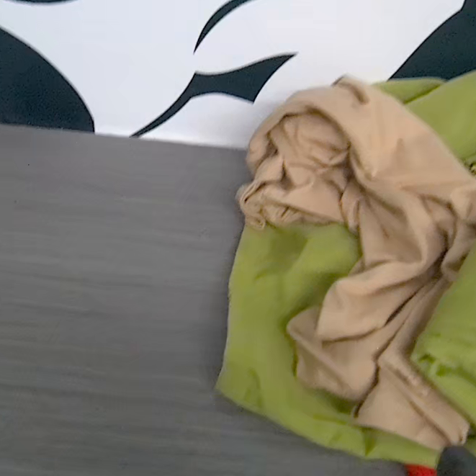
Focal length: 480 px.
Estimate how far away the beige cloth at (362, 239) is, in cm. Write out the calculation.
Physical size ≈ 20.7 cm
Opposite edges: (341, 397), (383, 93)
Size in the image = sqrt((383 - 341)^2 + (397 - 93)^2) = 307 px
Distance from the camera = focal length * physical size / size in the image = 480 * 20.7 / 307 = 32.4 cm
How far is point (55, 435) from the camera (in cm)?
27.9
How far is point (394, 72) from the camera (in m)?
0.47
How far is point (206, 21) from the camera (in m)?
0.46
